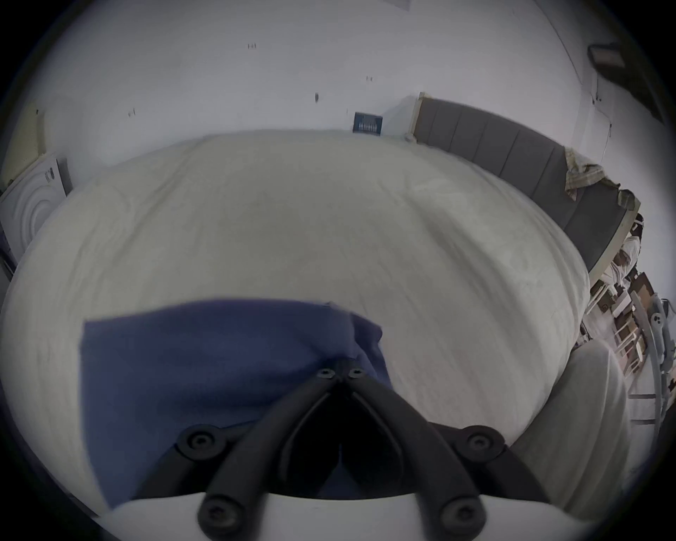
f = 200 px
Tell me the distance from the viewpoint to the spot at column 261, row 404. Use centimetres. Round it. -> Somewhere near 10 cm.
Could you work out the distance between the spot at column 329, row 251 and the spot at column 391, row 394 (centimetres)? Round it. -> It comes to 16 cm.
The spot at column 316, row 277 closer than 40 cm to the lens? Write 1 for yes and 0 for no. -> 1
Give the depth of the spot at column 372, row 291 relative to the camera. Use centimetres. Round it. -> Roughly 18 cm.
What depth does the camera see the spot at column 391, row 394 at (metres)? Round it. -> 0.07 m from the camera.
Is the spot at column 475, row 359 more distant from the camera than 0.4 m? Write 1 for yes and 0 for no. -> 0
